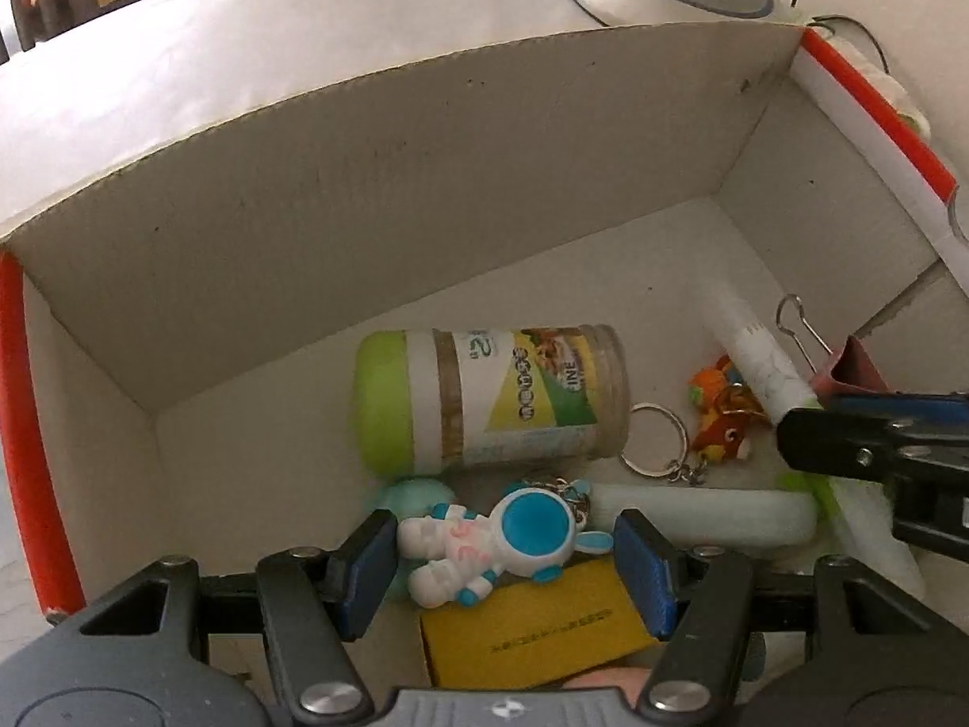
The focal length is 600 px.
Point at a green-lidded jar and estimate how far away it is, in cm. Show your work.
Pixel: (439, 401)
Endpoints: (354, 406), (629, 397)
Apparent size = sqrt((629 - 354)^2 + (406 - 397)^2) = 275 px
Real size: about 8.0 cm
Depth = focal length * real size / apparent size = 600 * 8.0 / 275 = 17.5 cm
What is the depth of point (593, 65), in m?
0.161
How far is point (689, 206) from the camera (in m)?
0.263
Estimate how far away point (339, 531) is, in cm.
18.4
